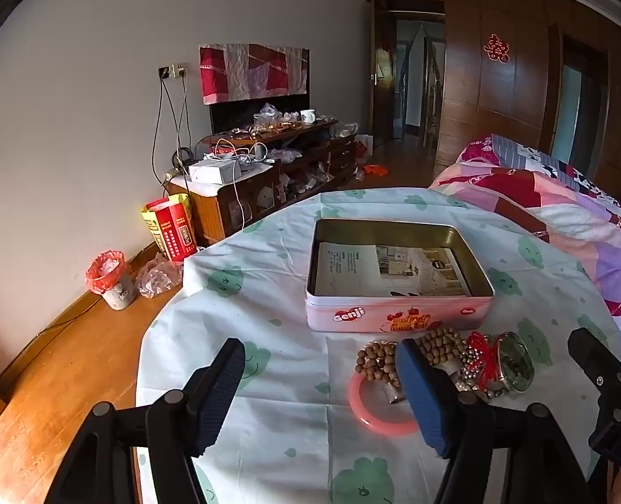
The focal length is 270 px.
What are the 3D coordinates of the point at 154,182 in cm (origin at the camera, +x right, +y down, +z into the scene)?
(-84.6, -38.8, 125.5)

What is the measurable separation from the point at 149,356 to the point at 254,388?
0.414 feet

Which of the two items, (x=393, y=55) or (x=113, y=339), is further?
(x=393, y=55)

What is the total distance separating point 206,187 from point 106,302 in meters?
0.806

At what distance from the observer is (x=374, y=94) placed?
278.5 cm

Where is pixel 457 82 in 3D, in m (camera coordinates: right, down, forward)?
(1.562, -1.891, 2.181)

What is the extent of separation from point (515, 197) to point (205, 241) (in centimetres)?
142.4

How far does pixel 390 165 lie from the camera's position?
2685 millimetres

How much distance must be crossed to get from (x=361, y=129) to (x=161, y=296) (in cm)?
273.6

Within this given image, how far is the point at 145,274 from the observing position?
1128mm

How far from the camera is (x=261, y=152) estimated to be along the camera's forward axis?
4.270ft

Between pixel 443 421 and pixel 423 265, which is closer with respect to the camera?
pixel 443 421

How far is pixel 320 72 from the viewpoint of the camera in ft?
6.442

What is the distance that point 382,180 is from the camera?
88.75 inches

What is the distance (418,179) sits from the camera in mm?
2389

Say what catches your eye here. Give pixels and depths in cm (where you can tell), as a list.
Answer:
- printed paper sheet (387, 271): 33.1 cm
- pink round plastic bangle (380, 424)
- open pink rectangular tin box (397, 317): 24.2 cm
- red-lined bin (112, 279): 95.2 cm

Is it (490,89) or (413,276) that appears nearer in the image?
(413,276)

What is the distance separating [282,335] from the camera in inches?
9.61
